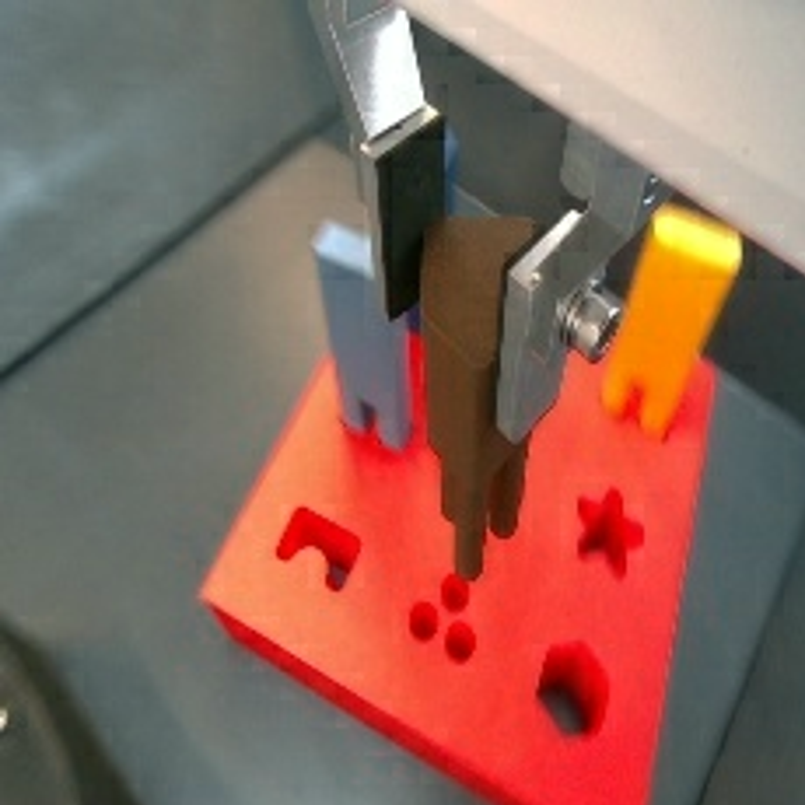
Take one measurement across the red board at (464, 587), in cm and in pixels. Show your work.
Real span: about 23.8 cm
Edges: (224, 548), (674, 621)
Span in the image = sqrt((674 - 224)^2 + (621 - 548)^2) = 456 px
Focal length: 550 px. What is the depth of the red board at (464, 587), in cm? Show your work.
Depth = focal length * real span / span in the image = 550 * 23.8 / 456 = 28.7 cm
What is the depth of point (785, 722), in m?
0.282
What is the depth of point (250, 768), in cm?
29.6
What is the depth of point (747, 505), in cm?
36.4
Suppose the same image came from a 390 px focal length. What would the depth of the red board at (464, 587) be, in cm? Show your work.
Depth = focal length * real span / span in the image = 390 * 23.8 / 456 = 20.4 cm
